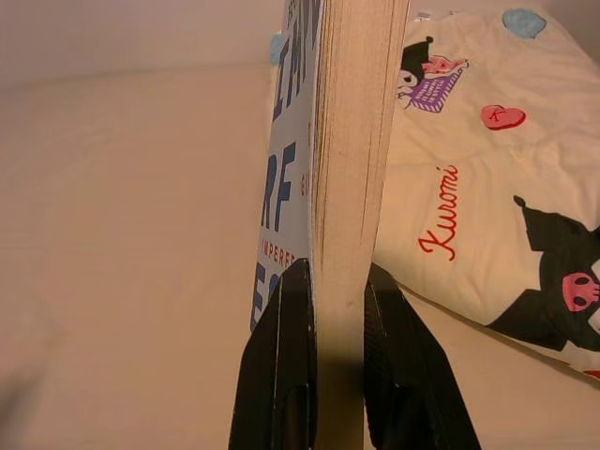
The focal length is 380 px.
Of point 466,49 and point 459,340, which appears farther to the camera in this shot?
point 466,49

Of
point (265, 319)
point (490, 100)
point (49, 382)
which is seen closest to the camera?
point (265, 319)

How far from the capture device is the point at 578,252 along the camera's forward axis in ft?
1.42

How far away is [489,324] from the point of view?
450 millimetres

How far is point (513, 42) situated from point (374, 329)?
945mm

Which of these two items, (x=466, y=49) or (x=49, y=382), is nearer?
(x=49, y=382)

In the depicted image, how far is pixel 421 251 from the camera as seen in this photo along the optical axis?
47.8 centimetres

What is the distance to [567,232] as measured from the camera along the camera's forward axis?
0.45m

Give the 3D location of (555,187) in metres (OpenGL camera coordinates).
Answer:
(0.335, 0.045, -0.510)

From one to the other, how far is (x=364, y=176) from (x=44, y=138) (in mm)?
939

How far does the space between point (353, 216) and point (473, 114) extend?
28.37 inches

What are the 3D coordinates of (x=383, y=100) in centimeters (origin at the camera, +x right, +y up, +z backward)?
(1.8, 2.6, -8.3)

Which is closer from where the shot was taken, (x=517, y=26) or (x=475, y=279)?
(x=475, y=279)

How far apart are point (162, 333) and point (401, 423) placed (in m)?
0.46

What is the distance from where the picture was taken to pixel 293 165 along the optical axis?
0.13 m

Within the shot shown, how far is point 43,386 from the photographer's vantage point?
0.43m

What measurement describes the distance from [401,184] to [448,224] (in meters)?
0.08

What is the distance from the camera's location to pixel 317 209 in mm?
82

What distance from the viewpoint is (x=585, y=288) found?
40.7cm

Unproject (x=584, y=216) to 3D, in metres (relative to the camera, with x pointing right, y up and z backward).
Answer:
(0.340, 0.006, -0.465)

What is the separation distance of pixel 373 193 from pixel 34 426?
49.1cm

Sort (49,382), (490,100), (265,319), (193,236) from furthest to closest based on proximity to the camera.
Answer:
1. (490,100)
2. (193,236)
3. (49,382)
4. (265,319)

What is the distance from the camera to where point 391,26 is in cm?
8.2
